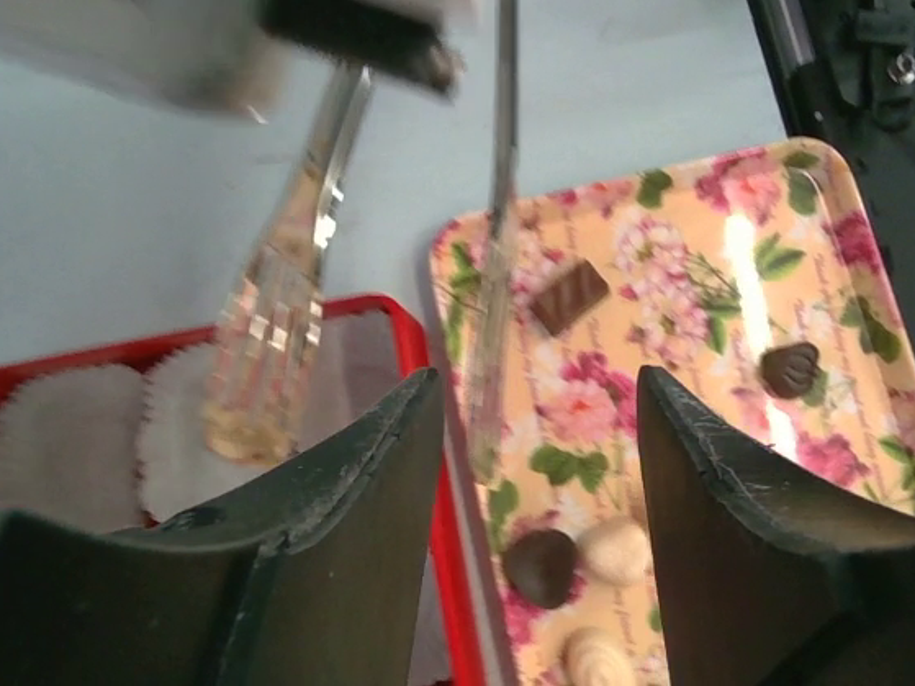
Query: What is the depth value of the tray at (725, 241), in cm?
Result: 35.5 cm
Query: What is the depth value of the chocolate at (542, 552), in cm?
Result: 30.8 cm
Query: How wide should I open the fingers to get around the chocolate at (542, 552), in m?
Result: 0.033 m
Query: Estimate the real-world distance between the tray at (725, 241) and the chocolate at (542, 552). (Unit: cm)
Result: 17.4 cm
